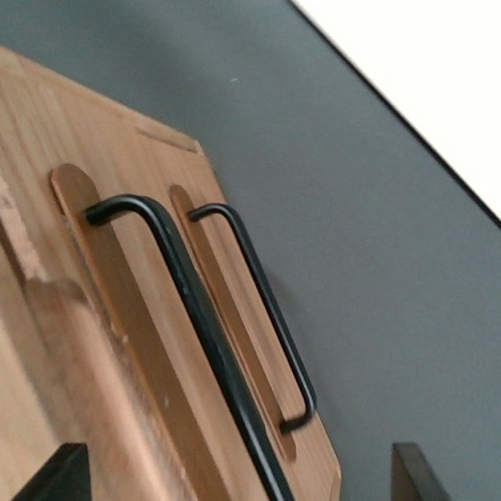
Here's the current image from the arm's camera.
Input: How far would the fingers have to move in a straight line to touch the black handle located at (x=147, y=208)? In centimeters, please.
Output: 9.6 cm
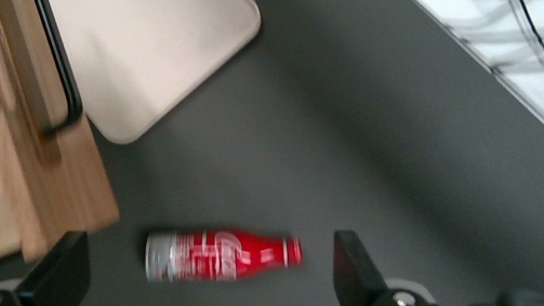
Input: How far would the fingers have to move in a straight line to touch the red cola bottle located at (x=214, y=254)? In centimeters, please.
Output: 36.2 cm
